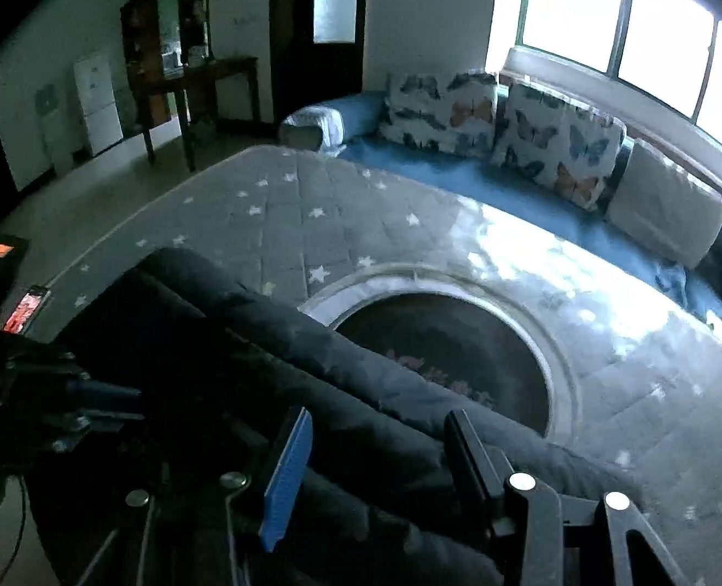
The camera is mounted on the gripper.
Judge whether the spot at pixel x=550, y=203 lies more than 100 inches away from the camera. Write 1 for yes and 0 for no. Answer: 0
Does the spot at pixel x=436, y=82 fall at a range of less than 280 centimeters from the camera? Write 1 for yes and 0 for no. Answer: 1
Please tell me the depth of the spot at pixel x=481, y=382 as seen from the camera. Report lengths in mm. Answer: 314 millimeters
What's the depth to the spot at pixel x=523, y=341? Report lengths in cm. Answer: 35 centimeters
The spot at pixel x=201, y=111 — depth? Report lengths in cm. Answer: 276 centimeters
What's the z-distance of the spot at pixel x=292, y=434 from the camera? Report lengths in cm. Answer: 9 centimeters
